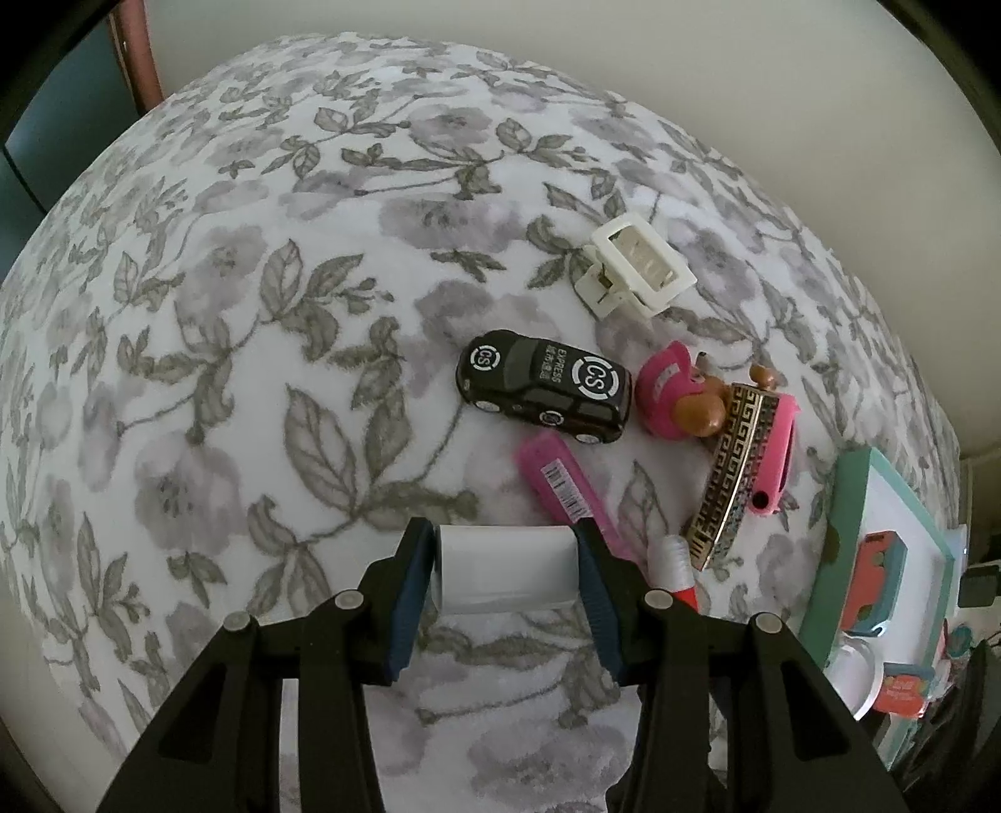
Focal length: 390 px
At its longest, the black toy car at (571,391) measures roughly three inches.
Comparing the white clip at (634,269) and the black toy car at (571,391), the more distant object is the white clip.
